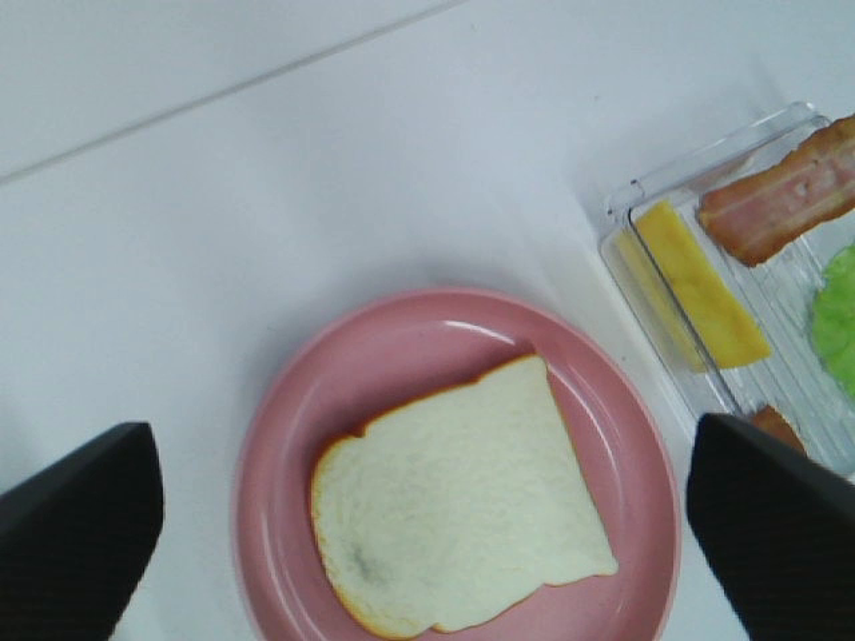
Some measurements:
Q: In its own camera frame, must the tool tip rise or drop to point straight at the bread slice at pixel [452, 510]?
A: down
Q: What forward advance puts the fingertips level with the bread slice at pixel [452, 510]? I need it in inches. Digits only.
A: 5.9
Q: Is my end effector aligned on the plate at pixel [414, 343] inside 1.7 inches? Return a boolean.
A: false
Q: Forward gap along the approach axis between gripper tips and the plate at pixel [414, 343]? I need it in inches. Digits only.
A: 8.2
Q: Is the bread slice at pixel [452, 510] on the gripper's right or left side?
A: right
